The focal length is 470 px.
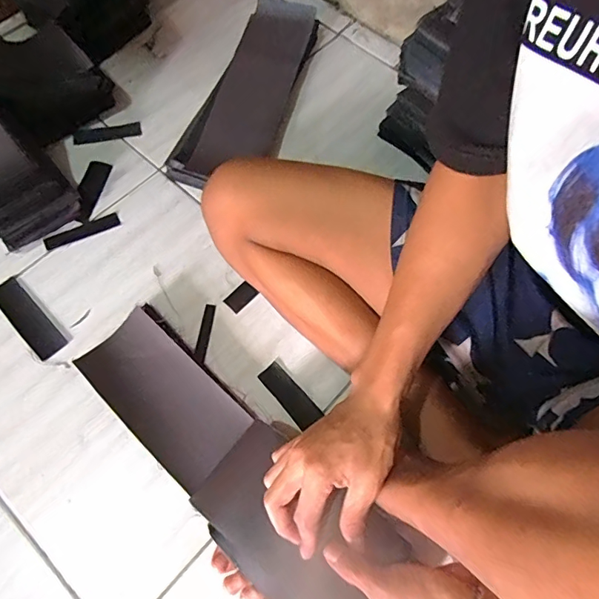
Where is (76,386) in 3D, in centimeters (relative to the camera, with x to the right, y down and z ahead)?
(-25.6, 10.0, 53.0)

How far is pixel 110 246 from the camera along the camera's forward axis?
0.607 metres

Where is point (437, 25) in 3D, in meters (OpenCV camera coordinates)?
(0.153, -0.305, 0.529)

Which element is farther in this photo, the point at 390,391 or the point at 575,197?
the point at 390,391

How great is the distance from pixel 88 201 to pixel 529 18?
1.822ft

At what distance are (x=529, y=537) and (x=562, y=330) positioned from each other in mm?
231

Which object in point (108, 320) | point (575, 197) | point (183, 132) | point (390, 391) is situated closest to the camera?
point (575, 197)

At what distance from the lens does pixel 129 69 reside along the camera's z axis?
743 mm

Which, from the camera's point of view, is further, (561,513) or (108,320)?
(108,320)

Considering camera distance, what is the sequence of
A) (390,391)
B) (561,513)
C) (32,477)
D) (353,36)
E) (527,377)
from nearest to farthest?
(561,513)
(390,391)
(527,377)
(32,477)
(353,36)

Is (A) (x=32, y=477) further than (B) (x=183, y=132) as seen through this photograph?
No

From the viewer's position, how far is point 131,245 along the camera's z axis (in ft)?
2.001

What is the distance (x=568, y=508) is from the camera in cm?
18.5

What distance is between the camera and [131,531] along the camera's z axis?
0.476 m

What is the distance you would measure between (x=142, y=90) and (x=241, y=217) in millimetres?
376

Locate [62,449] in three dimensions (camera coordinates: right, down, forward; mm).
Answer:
(-260, 165, 506)

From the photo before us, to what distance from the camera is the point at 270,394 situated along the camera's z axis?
54.1 cm

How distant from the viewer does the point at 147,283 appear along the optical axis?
590 millimetres

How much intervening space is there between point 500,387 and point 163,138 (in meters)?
0.557

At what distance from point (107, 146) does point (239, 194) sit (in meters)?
0.296

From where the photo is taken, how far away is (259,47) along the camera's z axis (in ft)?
2.401

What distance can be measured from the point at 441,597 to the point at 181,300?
41.1cm

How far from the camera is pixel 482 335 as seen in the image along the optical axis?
0.461 m
